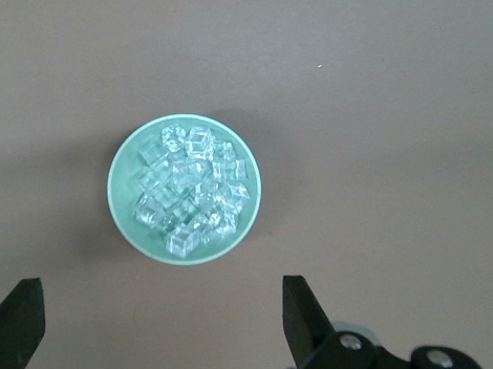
To line up with the bowl at (123, 192), should the gripper slide right or left? -> Left.
where is the bowl at (123, 192) relative to the ice at (172, 134) in camera left/right, up/down, forward/back terms? -> Left 4.4 centimetres, down 5.1 centimetres and back 0.0 centimetres.
